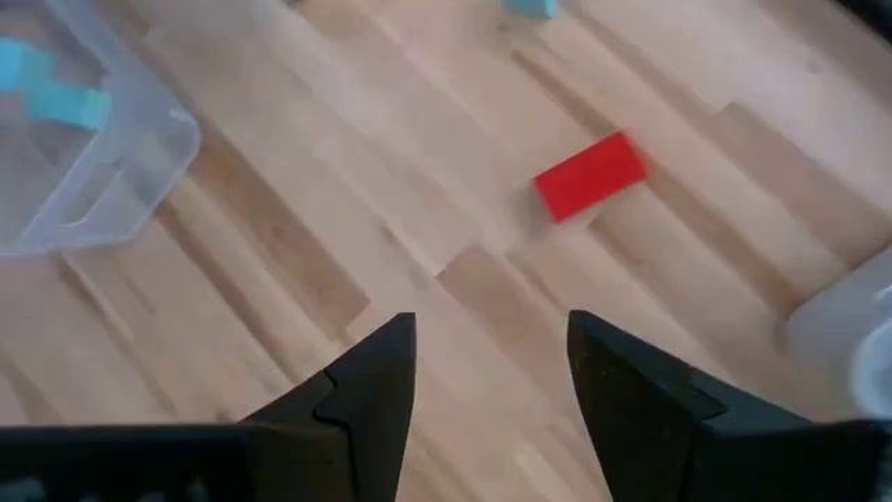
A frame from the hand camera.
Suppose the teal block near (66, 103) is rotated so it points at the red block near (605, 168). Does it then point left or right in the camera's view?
right

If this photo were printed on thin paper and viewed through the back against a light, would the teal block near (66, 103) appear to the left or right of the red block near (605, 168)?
right

